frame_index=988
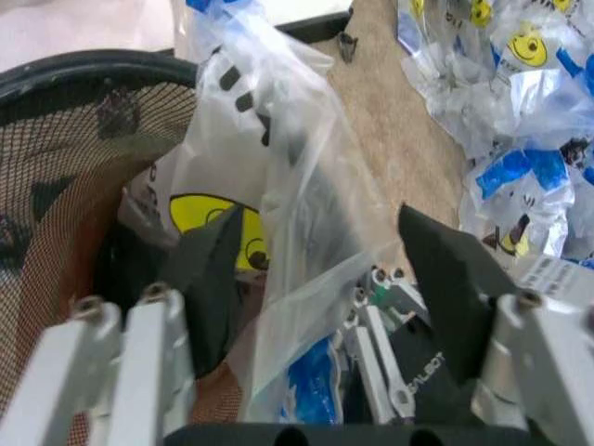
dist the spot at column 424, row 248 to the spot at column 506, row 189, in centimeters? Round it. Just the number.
69

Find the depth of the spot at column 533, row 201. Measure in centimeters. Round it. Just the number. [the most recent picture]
64

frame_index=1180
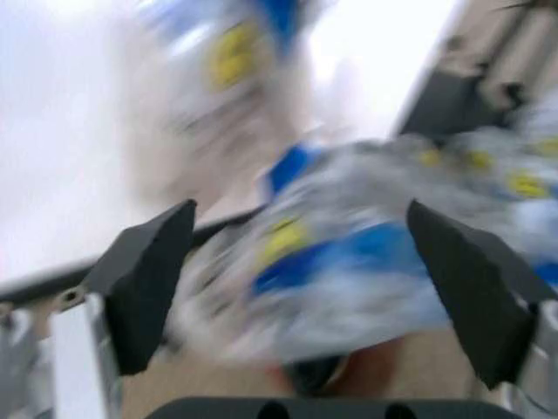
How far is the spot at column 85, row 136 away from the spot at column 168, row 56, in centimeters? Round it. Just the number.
16

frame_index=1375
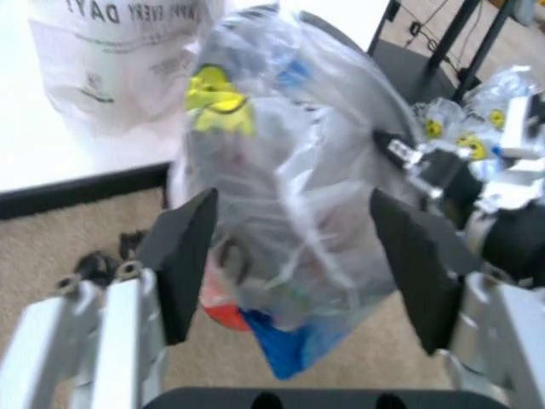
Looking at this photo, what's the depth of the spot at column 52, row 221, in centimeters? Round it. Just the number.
50

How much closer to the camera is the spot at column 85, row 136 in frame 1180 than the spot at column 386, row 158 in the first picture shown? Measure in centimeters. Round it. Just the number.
30

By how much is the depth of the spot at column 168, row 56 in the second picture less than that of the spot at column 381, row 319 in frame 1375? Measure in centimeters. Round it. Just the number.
35

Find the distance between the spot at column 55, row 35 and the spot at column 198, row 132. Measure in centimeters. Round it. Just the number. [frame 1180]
16

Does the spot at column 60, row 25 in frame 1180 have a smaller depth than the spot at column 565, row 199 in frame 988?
Yep.

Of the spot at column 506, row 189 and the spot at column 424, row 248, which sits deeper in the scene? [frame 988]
spot at column 506, row 189

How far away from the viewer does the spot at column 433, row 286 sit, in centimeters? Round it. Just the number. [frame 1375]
10

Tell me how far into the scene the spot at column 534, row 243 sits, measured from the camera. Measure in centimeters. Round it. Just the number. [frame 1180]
74

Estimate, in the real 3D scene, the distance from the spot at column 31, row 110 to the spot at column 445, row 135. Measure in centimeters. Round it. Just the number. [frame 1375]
106

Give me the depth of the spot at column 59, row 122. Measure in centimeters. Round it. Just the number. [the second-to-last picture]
34

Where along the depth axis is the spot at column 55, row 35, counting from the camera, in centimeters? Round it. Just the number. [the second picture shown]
29

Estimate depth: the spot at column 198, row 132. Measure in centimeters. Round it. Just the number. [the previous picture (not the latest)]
34

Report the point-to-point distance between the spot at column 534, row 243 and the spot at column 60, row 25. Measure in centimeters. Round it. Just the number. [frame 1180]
102

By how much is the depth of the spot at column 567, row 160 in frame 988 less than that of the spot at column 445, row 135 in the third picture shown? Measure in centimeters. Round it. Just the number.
29

